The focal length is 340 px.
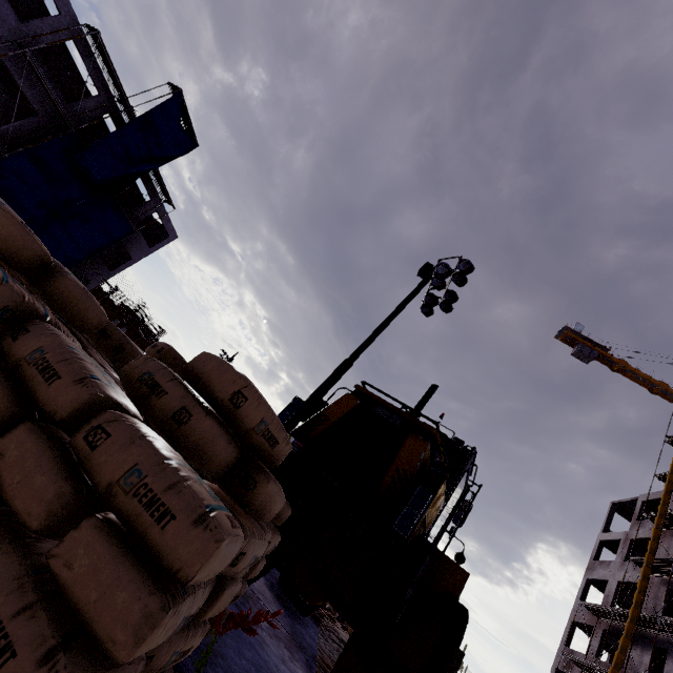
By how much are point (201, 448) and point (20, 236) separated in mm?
1478

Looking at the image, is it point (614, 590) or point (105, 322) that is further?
point (614, 590)

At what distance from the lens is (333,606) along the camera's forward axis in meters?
4.30

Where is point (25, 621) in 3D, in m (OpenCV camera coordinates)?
(-0.76, 0.70, 0.82)

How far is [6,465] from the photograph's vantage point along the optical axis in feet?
3.34

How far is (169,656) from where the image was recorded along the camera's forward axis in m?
1.25

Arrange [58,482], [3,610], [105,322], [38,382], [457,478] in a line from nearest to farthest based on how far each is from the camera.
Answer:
1. [3,610]
2. [58,482]
3. [38,382]
4. [105,322]
5. [457,478]

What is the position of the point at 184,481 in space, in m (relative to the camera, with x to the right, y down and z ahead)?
(-0.47, 0.45, 1.04)

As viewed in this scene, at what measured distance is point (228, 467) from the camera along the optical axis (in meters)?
1.48

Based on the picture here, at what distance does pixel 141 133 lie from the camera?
23.8 metres

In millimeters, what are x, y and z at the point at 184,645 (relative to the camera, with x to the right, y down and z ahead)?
(-600, 1219, 1329)

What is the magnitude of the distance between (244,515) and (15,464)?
83cm

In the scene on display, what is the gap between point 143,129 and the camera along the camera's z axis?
23.8 metres

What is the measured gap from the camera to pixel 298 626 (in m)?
6.71

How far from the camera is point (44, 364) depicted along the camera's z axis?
1.23 meters

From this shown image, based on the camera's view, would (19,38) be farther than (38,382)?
Yes

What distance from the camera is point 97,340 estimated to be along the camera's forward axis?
8.12 feet

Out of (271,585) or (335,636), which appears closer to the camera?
(271,585)

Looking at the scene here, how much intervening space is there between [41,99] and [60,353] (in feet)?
96.5

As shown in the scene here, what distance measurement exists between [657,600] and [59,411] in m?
38.1

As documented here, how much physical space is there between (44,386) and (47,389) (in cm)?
2

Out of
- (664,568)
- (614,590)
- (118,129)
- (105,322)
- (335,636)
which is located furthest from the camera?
(614,590)

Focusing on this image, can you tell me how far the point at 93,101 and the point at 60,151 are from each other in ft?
14.4
